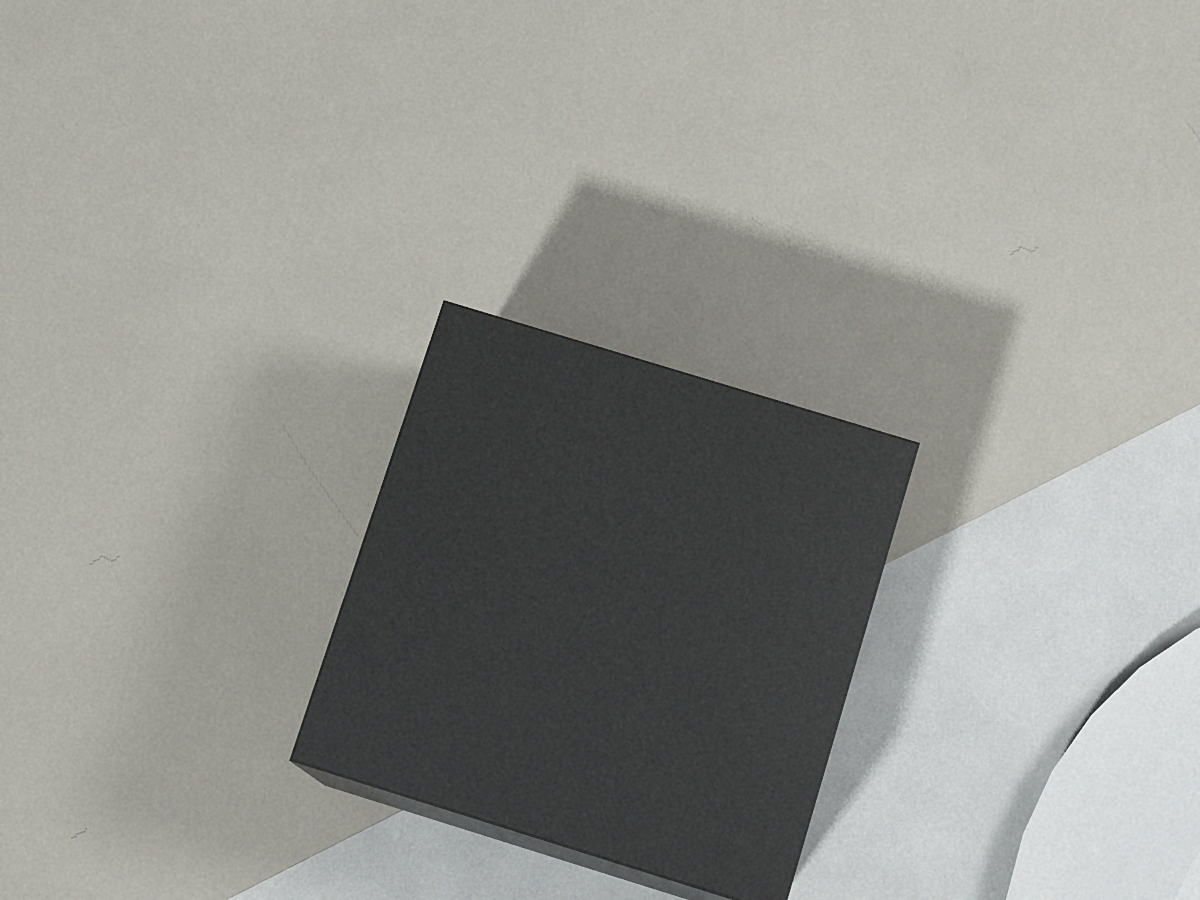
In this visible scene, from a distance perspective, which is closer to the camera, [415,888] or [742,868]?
[742,868]

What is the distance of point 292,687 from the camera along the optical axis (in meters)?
0.75

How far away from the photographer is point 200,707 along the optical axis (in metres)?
0.75

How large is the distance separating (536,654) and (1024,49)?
0.886 ft

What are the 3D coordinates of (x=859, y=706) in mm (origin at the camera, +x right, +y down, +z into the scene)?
(78, 77, 748)

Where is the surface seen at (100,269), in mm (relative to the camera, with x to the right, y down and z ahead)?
(-157, -57, 778)

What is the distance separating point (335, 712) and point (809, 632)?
0.13 metres

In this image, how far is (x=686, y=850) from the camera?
2.145 feet

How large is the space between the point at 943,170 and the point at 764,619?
0.621 ft

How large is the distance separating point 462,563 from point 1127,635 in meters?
0.21

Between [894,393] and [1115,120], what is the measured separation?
0.12m

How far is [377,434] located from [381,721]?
0.430 ft

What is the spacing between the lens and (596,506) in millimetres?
673

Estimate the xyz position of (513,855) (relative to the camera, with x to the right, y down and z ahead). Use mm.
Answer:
(-26, 121, 739)

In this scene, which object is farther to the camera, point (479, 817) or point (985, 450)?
point (985, 450)

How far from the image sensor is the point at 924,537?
76.0 centimetres

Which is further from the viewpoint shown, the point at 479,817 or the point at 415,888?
the point at 415,888

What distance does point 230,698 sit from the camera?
75.0 cm

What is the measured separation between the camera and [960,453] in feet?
2.51

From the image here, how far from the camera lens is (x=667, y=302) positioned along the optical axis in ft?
2.54

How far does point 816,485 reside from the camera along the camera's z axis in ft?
2.21
